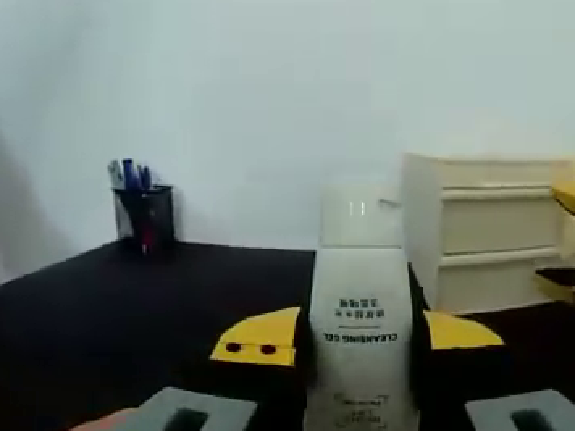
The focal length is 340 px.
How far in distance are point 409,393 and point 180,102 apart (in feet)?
1.72

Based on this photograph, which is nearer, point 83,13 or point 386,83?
point 386,83

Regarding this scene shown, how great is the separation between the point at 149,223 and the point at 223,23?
325 millimetres

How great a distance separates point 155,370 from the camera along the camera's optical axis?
22.1 cm

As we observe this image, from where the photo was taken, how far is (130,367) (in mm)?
219

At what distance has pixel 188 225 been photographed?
1.818 ft

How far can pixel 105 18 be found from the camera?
516 millimetres

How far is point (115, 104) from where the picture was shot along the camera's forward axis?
540mm

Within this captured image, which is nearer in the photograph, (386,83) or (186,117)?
(386,83)

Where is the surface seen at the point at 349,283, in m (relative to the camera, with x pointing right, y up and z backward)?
(0.022, -0.025, -0.124)

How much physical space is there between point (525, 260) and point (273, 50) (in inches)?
16.98

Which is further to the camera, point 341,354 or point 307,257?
point 307,257

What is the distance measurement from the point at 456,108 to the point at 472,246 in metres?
0.26

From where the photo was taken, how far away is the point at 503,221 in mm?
257

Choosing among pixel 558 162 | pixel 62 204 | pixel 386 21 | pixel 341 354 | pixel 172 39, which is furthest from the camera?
pixel 62 204

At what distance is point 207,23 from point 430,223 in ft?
1.47

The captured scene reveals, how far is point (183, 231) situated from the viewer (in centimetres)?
55.9

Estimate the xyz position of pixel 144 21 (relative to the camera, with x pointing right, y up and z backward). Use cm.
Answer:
(-27.2, 32.3, -50.0)

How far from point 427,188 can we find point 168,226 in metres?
0.38

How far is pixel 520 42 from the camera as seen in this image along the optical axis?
1.250 feet

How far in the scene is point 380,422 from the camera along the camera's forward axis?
0.09m

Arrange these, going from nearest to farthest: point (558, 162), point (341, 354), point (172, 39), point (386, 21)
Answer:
point (341, 354) → point (558, 162) → point (386, 21) → point (172, 39)

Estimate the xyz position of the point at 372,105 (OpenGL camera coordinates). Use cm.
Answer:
(11.8, 15.5, -45.4)
